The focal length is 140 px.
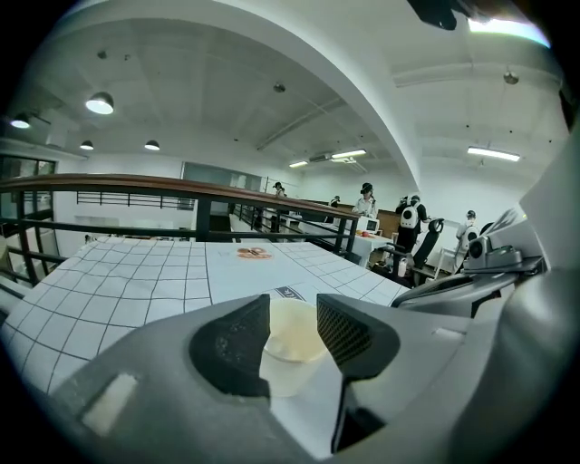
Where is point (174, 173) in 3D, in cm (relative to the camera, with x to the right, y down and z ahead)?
(-358.7, -172.6, 322.1)

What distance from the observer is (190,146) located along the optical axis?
3135 mm

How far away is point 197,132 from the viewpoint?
3066 millimetres

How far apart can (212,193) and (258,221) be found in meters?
2.717

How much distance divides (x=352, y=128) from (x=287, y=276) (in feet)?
12.130

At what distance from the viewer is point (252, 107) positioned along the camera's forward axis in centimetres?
237.8

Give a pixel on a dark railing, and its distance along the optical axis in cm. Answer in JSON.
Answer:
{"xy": [182, 195], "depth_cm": 45.5}

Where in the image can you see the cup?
(292, 349)

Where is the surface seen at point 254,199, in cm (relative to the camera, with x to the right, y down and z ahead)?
(-18.5, -14.7, 64.0)

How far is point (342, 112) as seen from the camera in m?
2.215

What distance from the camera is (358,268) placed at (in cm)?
51.2

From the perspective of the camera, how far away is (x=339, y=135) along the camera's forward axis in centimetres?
306.5

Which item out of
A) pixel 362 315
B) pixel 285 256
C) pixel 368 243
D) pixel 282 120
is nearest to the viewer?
pixel 362 315

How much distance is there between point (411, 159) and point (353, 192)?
2.179m

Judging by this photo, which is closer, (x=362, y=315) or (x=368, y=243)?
(x=362, y=315)

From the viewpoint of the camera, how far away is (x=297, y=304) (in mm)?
154

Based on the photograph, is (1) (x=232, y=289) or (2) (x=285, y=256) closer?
(1) (x=232, y=289)

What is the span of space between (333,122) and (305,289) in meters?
3.591

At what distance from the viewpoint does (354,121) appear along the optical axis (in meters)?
2.395
